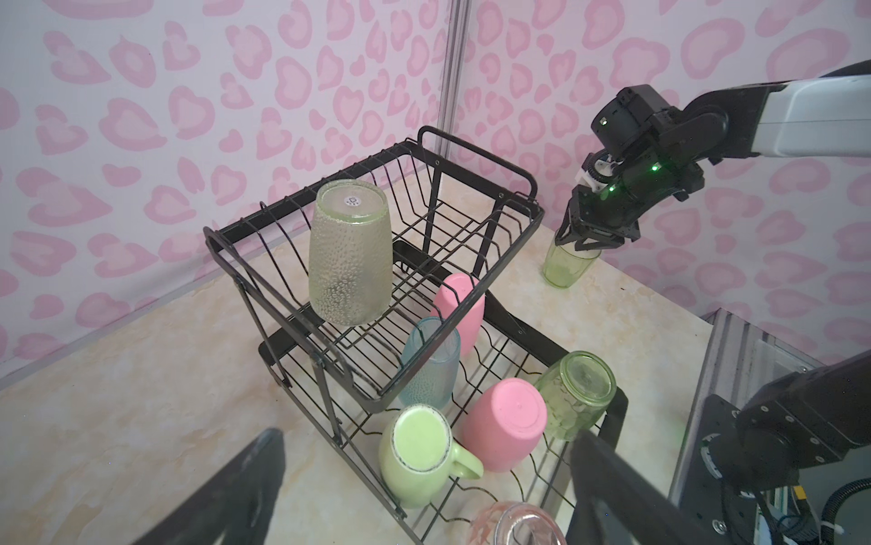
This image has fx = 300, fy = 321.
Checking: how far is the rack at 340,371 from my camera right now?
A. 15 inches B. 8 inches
B. 8 inches
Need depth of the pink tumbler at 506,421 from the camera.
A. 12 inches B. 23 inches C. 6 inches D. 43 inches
A. 12 inches
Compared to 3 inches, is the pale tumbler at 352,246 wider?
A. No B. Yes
A. No
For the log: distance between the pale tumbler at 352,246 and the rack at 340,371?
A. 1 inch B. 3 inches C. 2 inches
B. 3 inches
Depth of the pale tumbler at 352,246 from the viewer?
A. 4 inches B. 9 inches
B. 9 inches
